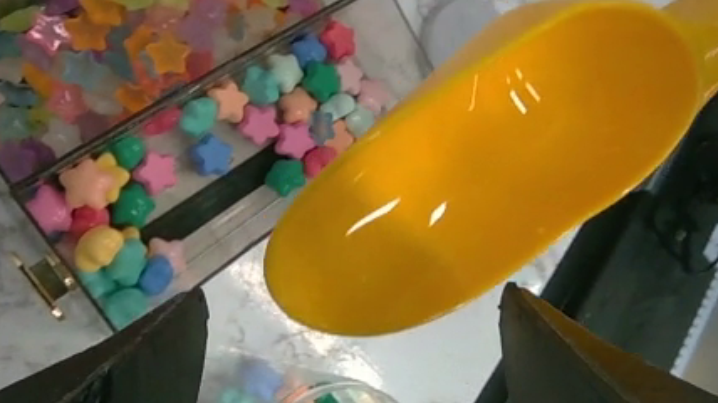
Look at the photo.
How far forward must the end effector still travel before its fingertips draw even with the scoop?
1) 0.06 m
2) 0.03 m
1
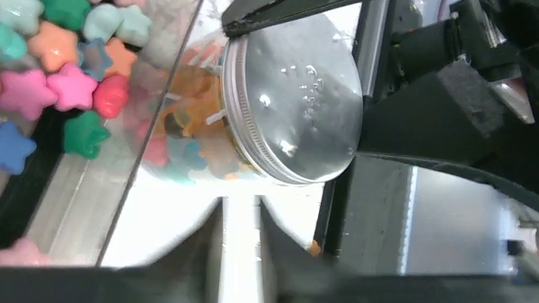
How far forward must the end effector still travel before its fingertips draw even with the silver lid?
1) 0.02 m
2) 0.04 m
3) 0.07 m
2
